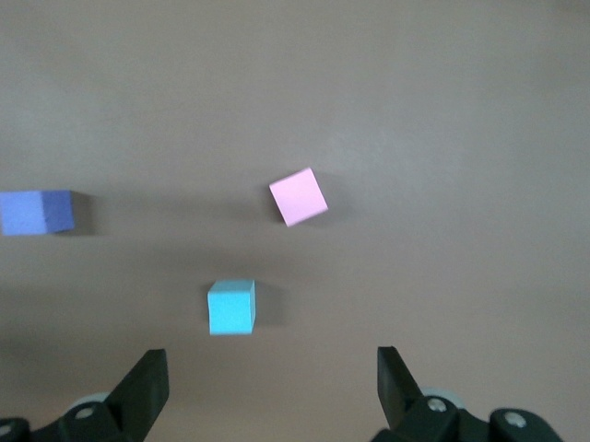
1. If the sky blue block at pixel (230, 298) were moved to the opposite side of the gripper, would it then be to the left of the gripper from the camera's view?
no
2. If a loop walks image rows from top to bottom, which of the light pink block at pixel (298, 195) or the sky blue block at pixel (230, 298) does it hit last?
the sky blue block
